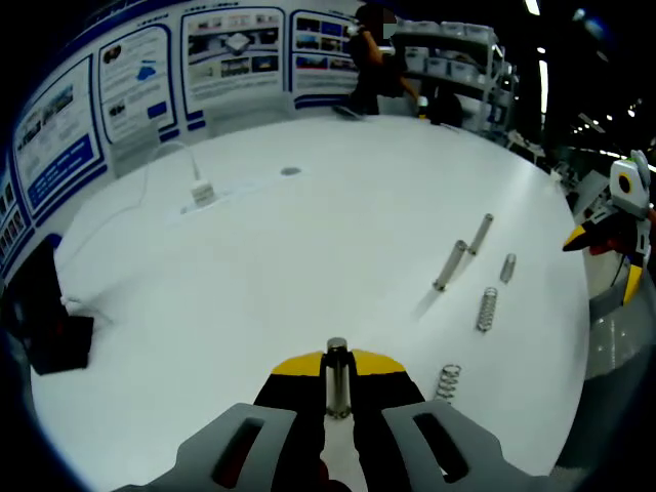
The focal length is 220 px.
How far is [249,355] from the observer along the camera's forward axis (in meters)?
0.150

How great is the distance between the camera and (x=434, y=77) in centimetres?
160.3

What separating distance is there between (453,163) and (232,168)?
0.582 m

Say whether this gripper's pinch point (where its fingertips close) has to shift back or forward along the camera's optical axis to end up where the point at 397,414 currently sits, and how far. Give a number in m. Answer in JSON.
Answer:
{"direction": "back", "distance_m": 0.064}

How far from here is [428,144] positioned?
0.659 meters

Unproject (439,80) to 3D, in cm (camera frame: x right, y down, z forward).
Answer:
(122.4, -194.4, 167.0)

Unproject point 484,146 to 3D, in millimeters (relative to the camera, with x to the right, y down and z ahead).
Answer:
(859, -593, 895)

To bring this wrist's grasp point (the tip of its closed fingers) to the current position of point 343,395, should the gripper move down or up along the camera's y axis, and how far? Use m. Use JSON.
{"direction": "down", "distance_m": 0.031}

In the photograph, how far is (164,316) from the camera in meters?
0.164

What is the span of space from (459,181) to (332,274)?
15.62 inches

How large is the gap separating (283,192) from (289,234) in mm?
110

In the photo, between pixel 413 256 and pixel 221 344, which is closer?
pixel 221 344

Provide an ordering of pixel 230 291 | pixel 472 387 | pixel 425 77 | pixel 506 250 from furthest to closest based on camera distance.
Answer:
pixel 425 77 → pixel 506 250 → pixel 230 291 → pixel 472 387

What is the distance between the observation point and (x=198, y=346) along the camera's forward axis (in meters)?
0.149

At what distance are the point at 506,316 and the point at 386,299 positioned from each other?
0.143 m

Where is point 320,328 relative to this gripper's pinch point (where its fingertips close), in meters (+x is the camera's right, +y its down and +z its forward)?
(-0.013, 0.005, 0.056)

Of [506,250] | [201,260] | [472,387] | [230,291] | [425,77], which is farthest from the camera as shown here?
[425,77]

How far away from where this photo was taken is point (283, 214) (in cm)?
28.8

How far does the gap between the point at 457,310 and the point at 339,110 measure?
0.974 metres

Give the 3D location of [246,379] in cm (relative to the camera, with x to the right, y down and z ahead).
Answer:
(-6.4, 9.7, 13.5)

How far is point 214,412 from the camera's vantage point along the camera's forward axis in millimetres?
111

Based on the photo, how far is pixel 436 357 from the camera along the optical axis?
5.90 inches

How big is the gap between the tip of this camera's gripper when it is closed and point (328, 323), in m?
0.060

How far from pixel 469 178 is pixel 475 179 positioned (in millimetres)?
19

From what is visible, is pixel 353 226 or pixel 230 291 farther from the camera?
pixel 353 226

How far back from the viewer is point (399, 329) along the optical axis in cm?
17.1
